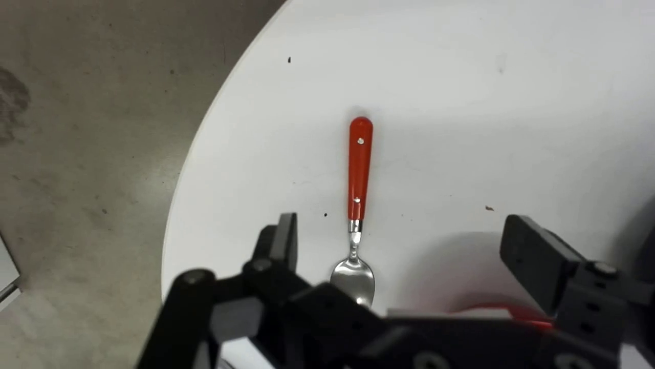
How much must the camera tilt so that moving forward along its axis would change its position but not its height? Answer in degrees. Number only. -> 64
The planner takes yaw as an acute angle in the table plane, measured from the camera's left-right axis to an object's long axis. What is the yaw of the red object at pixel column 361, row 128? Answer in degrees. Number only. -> 89
